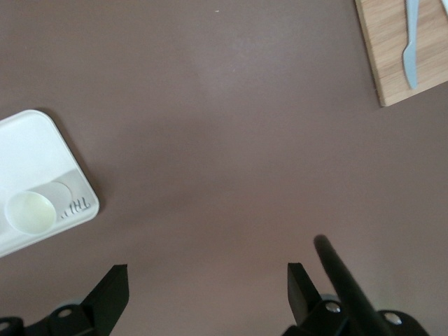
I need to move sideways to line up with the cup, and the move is 12.2 inches left.
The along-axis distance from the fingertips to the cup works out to 11.2 inches.
